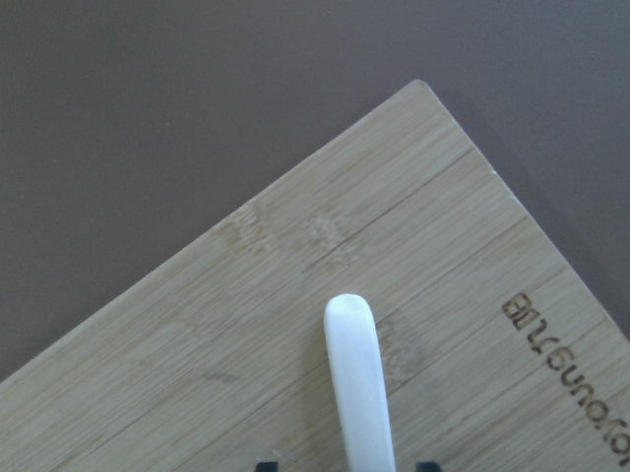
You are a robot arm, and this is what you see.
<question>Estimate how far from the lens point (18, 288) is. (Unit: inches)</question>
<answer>approximately 7.3 inches</answer>
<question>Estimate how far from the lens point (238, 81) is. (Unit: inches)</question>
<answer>approximately 7.3 inches</answer>
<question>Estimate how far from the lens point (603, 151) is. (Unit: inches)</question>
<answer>approximately 6.8 inches</answer>
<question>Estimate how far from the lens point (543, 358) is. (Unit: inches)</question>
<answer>approximately 6.4 inches</answer>
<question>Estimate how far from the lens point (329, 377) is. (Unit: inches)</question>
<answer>approximately 6.5 inches</answer>
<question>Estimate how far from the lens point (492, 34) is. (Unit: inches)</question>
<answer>approximately 7.1 inches</answer>
